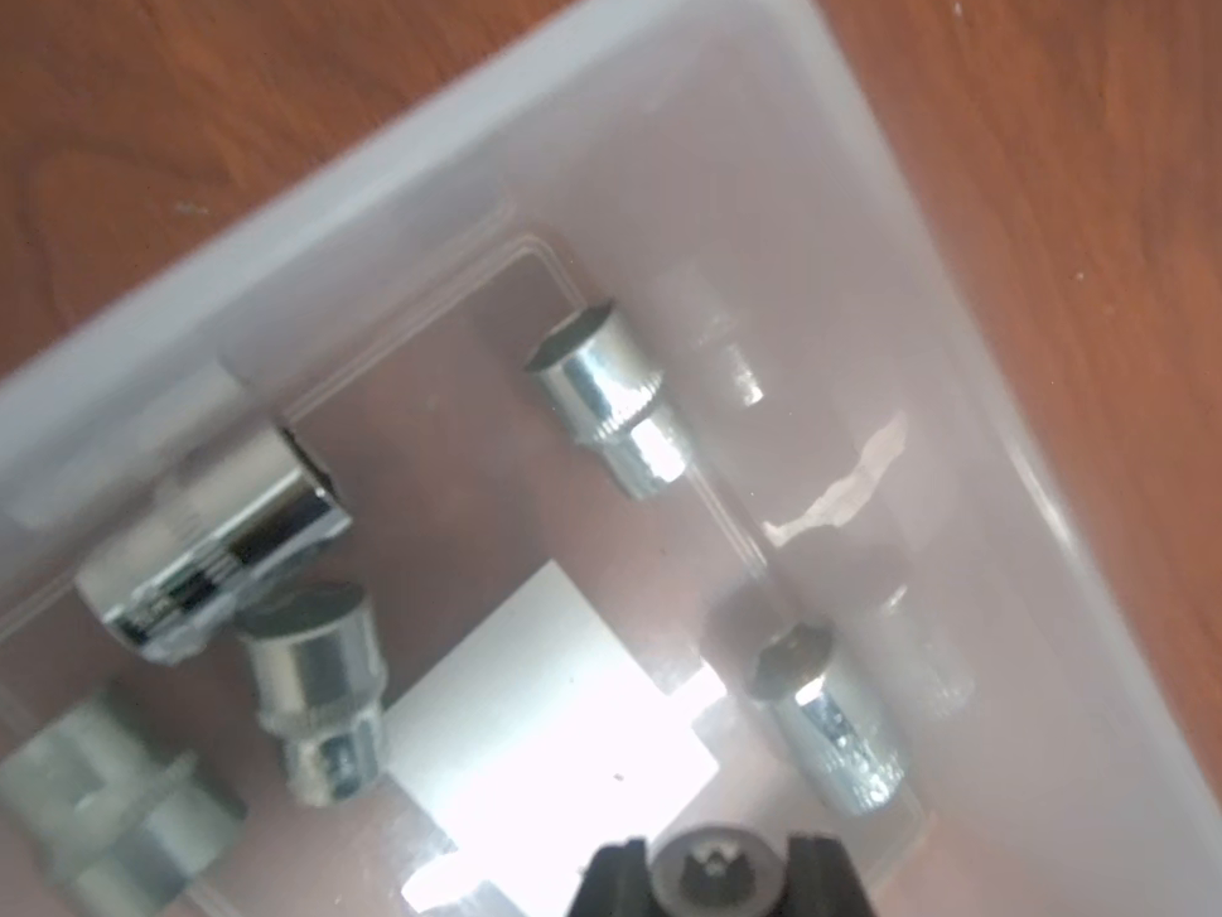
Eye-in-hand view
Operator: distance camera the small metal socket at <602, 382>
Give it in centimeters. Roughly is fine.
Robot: 12 centimeters
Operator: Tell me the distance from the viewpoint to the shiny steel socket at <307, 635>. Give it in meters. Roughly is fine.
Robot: 0.10 meters
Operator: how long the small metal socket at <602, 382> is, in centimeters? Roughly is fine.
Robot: 3 centimeters
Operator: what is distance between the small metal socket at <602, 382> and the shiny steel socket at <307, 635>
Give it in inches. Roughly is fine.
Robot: 2 inches
